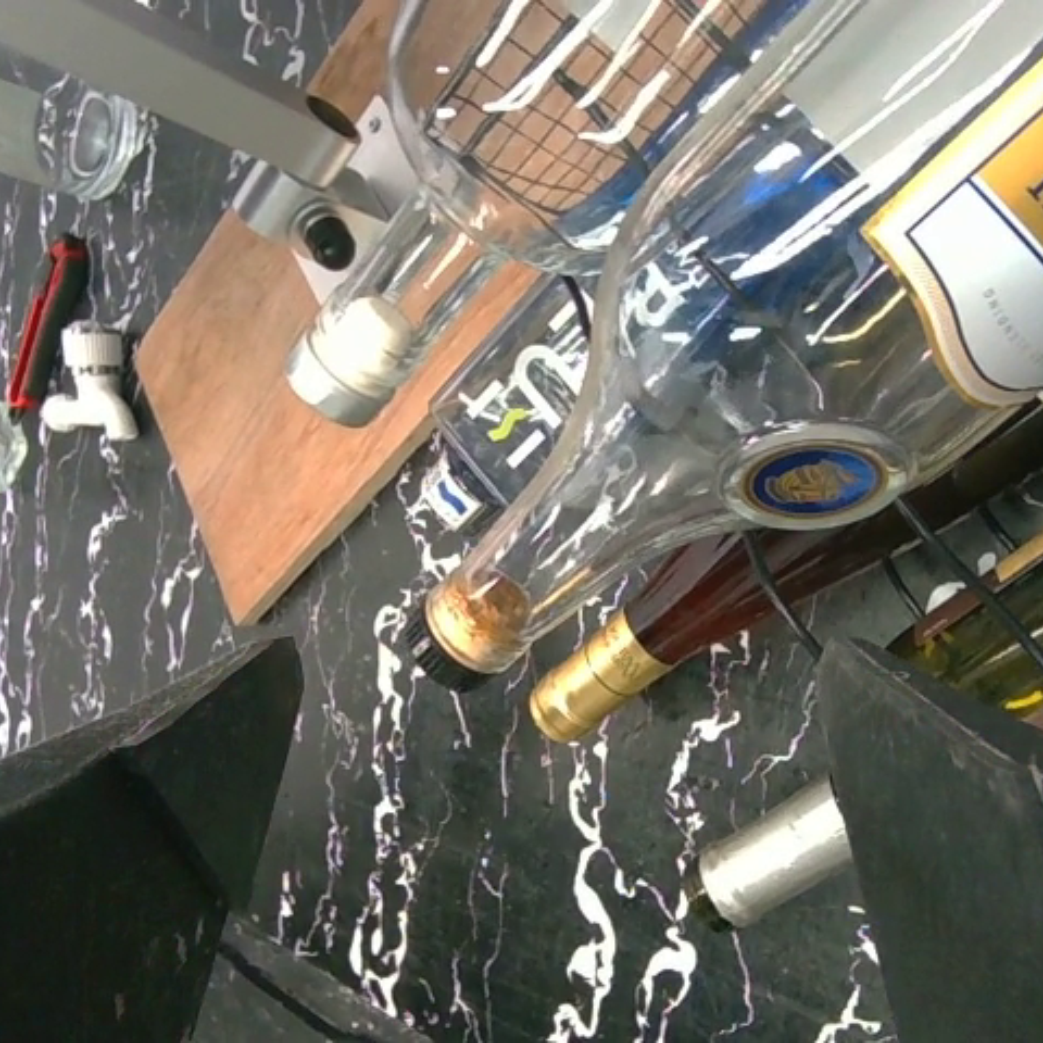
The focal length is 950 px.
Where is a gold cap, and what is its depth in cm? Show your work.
Location: (609, 672)
Edge pixels: (569, 657), (615, 709)
Apparent span = √((615 − 569)² + (709 − 657)²) = 69 px
Actual span ≈ 2.7 cm
Depth = focal length × actual span ÷ apparent span = 950 × 2.7 ÷ 69 = 37.2 cm
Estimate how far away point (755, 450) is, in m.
0.18
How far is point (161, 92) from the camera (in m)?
0.38
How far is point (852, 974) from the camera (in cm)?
35.1
